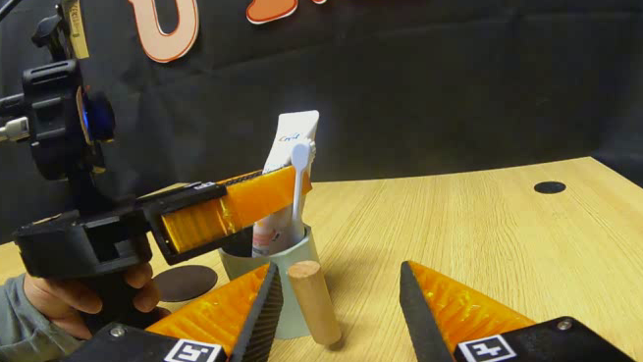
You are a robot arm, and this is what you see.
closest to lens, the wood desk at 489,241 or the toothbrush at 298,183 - The toothbrush.
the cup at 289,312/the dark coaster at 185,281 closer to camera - The cup.
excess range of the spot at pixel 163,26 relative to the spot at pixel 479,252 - 34.2 cm.
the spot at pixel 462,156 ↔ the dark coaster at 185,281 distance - 54.7 cm.
